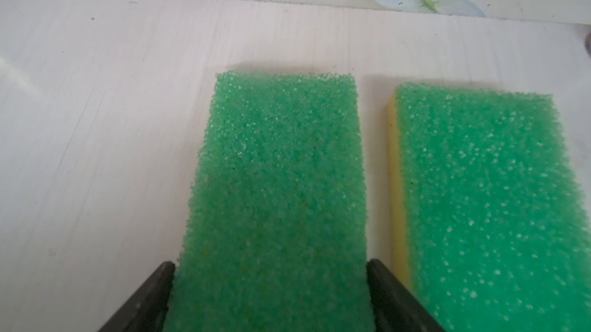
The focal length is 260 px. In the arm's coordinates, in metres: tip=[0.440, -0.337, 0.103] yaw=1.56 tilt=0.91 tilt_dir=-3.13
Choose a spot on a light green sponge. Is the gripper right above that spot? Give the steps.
Light green sponge: at (272, 167)
Spot straight below the gripper: (269, 279)
Error right in the image ≈ 0.001 m
Error up in the image ≈ 0.039 m
Image right, in the arm's axes = (cos(yaw), sin(yaw)) = (cos(1.56), sin(1.56)) = (0.011, 1.000)
Image up, in the arm's axes = (-sin(yaw), cos(yaw)) = (-1.000, 0.011)
Move = error right × image right + error up × image up = 0.001 × (0.011, 1.000) + 0.039 × (-1.000, 0.011) = (-0.039, 0.001) m
New position = tip + move = (0.440, -0.337) + (-0.039, 0.001) = (0.401, -0.336) m
Distance to move = √((-0.039)² + 0.001²) = 0.039 m
Lined up (within 0.02 m)? 0.039 ≥ 0.02, so no
